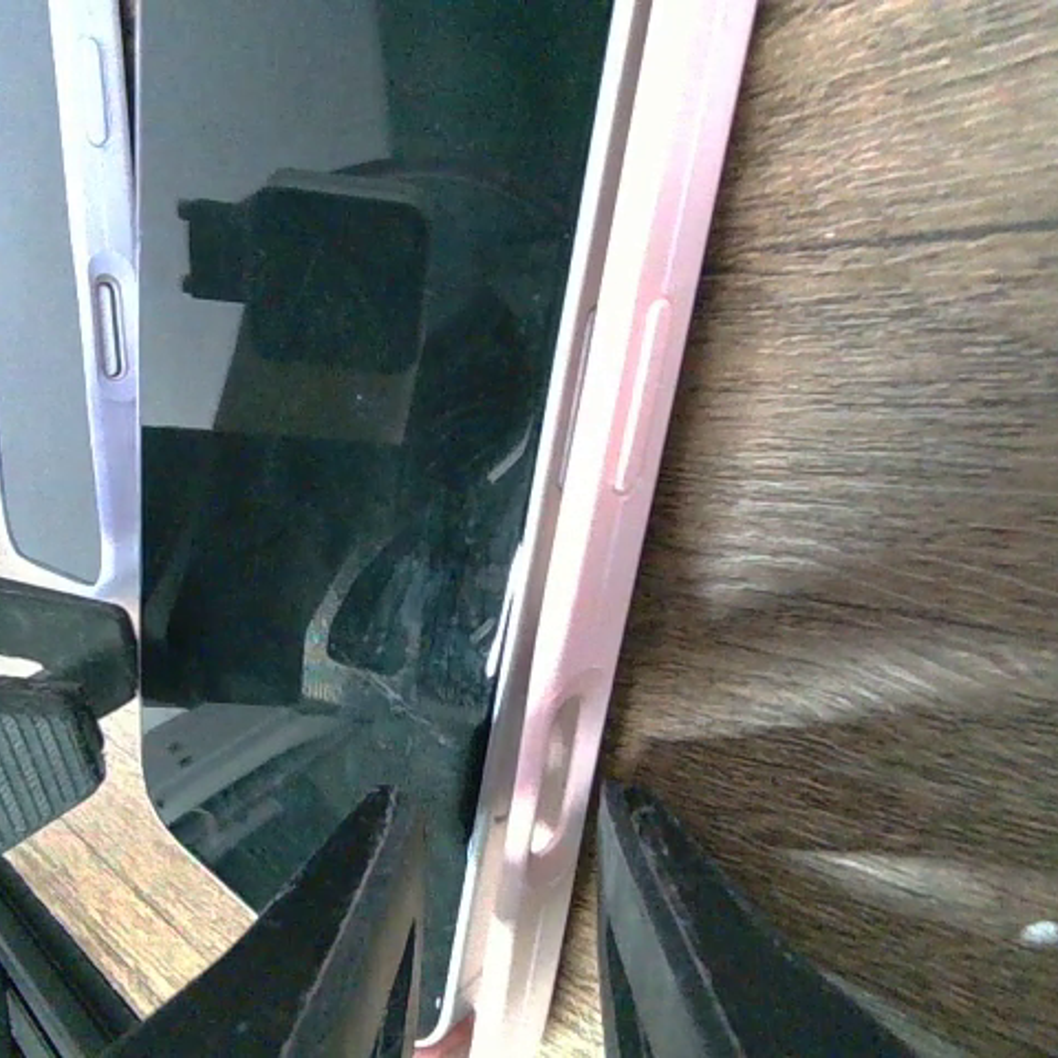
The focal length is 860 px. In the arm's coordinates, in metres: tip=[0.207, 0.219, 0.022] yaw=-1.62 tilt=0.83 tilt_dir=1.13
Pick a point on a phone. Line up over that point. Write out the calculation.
Phone: pixel (380, 225)
Going straight down, the gripper lands at: (510, 839)
Offset right in the image ≈ -0.016 m
Offset up in the image ≈ 0.067 m
Image right, in the arm's axes = (cos(yaw), sin(yaw)) = (cos(-1.62), sin(-1.62)) = (-0.049, -0.999)
Image up, in the arm's axes = (-sin(yaw), cos(yaw)) = (0.999, -0.049)
Move = offset right * image right + offset up * image up = -0.016 * (-0.049, -0.999) + 0.067 * (0.999, -0.049) = (0.068, 0.013) m
New position = tip + move = (0.207, 0.219) + (0.068, 0.013) = (0.275, 0.232) m
Distance to move = sqrt(0.068^2 + 0.013^2) = 0.069 m
Already lined up (within 0.02 m)? 0.069 >= 0.02, so no
